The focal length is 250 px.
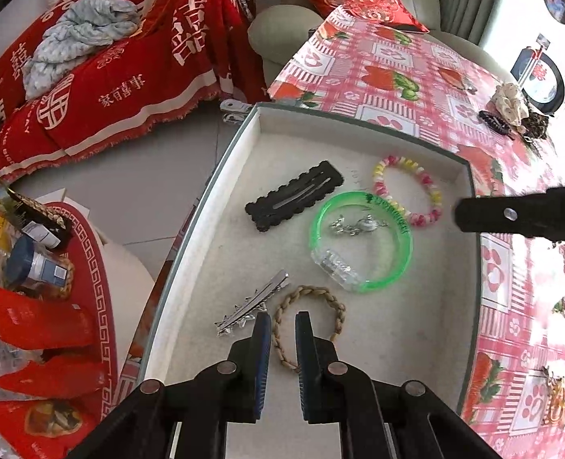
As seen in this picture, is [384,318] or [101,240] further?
[101,240]

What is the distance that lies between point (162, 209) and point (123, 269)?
400 mm

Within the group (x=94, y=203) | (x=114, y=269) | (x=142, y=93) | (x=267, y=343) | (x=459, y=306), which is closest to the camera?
(x=267, y=343)

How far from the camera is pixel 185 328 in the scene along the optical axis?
0.161m

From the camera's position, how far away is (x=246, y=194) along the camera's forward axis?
0.676 ft

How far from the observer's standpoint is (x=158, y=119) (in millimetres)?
878

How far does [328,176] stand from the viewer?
0.655ft

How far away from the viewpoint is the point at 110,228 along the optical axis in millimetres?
824

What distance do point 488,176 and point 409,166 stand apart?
12.8 cm

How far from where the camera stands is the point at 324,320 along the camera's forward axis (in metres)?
0.161

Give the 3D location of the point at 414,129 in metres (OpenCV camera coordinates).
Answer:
(0.153, -0.121, 0.248)

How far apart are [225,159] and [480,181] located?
27.2 centimetres

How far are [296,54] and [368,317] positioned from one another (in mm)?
338

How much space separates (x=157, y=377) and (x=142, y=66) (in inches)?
38.41

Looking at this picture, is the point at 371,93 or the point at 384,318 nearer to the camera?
the point at 384,318

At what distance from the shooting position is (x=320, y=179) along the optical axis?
0.656 feet

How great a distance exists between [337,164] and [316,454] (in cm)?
23.4

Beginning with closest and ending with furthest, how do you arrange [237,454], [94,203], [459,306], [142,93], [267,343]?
[267,343], [237,454], [459,306], [142,93], [94,203]

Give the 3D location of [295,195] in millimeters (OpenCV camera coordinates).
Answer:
(10, -27, 197)

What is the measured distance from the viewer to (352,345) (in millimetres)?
153

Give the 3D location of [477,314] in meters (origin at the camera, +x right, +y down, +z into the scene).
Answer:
(0.138, 0.056, 0.129)

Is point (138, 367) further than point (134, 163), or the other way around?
point (134, 163)

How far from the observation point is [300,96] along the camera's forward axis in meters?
0.276
